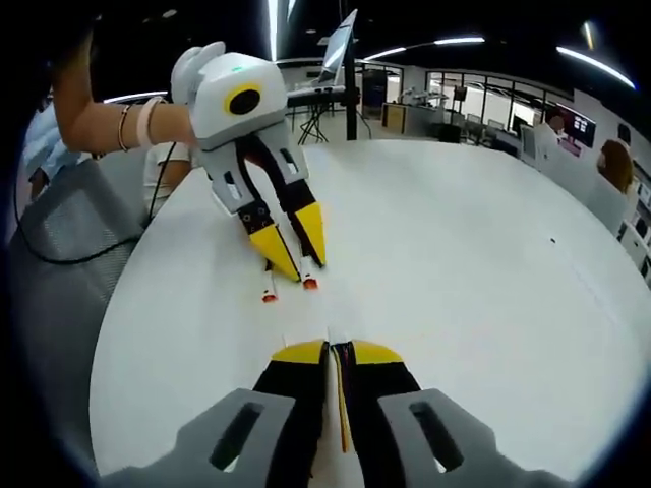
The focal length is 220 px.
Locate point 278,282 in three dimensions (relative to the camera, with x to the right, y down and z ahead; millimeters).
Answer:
(-44, 29, 170)

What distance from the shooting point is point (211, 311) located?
145mm

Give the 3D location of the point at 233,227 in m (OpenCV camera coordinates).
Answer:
(-0.116, -0.024, 0.233)

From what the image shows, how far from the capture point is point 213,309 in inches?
5.80

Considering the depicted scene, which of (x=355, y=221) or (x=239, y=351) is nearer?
(x=239, y=351)

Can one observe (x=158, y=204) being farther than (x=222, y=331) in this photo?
Yes

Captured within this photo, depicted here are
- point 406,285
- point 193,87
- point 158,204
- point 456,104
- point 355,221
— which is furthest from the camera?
point 456,104

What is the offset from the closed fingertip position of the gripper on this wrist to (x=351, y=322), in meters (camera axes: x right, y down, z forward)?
(0.002, -0.003, 0.012)

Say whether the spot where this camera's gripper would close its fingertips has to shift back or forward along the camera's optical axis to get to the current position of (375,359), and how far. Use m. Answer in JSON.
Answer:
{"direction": "back", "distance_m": 0.037}

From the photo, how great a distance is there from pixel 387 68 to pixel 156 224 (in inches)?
259.48

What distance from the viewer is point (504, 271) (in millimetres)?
164

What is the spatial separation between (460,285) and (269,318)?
0.158 metres

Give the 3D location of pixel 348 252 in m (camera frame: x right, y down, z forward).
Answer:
(0.015, 0.005, 0.195)

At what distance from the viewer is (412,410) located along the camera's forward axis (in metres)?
0.053

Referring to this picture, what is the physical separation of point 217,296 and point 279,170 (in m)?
0.117

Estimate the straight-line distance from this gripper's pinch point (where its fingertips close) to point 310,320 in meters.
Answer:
0.030

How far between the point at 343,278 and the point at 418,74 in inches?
250.70

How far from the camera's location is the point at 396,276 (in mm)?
171

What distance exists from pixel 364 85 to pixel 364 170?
5986mm

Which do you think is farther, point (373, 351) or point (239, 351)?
point (239, 351)

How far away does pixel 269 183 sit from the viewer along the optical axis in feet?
1.075

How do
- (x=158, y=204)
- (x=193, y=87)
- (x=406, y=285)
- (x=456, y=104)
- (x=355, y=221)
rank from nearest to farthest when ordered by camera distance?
(x=193, y=87), (x=406, y=285), (x=355, y=221), (x=158, y=204), (x=456, y=104)

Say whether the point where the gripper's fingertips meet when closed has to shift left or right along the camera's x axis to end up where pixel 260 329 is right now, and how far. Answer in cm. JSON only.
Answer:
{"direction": "left", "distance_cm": 6.1}

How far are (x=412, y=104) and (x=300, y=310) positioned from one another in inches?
217.02

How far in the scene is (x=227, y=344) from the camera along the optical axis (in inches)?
4.94

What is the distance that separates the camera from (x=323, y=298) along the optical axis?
0.515 feet

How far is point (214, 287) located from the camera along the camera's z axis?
165 millimetres
